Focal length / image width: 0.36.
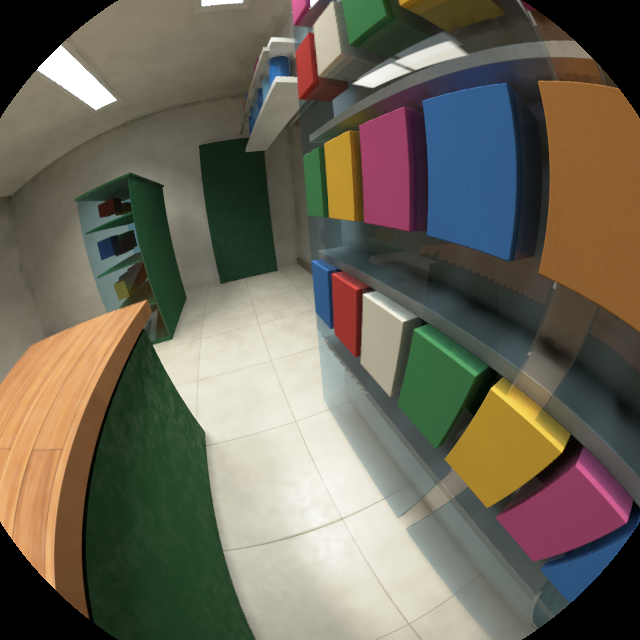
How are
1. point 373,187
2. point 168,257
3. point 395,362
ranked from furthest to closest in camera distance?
point 168,257 → point 395,362 → point 373,187

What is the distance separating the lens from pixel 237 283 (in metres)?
3.264

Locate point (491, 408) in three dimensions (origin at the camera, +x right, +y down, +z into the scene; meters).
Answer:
(0.249, 0.128, 0.248)

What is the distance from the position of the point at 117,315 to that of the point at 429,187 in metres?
1.035

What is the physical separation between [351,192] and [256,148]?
9.237 ft

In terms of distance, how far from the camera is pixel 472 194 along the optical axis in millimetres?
207

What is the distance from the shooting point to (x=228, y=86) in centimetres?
180.2

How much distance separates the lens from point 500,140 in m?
0.137

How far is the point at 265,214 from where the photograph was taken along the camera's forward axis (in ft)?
10.219

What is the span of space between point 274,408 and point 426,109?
141.8 centimetres

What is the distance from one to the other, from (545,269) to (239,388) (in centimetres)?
157.7

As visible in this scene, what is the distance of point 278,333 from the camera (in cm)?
198.9

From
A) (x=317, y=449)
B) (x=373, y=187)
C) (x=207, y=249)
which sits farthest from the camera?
(x=207, y=249)

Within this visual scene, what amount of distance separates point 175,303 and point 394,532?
289.2 centimetres

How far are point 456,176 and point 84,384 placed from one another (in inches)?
32.11

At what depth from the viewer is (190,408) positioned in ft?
4.119

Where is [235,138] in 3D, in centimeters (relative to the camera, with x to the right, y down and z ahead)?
(-128.5, -276.1, 253.0)

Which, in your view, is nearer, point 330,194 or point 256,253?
point 330,194

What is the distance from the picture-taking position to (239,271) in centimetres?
336.0

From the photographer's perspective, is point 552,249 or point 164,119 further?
point 164,119

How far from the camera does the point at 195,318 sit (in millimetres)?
2368

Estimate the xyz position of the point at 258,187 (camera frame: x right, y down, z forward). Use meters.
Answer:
(-0.903, -1.946, 2.880)

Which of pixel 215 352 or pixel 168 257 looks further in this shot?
pixel 168 257
